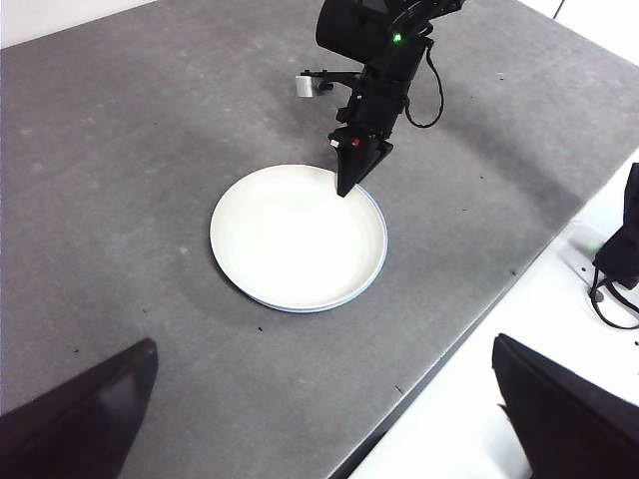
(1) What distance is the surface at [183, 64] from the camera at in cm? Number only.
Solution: 73.6
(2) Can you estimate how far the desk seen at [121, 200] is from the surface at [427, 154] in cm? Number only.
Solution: 43.0
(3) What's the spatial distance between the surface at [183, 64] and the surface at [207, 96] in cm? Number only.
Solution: 8.7
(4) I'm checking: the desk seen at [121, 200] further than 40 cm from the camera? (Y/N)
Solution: Y
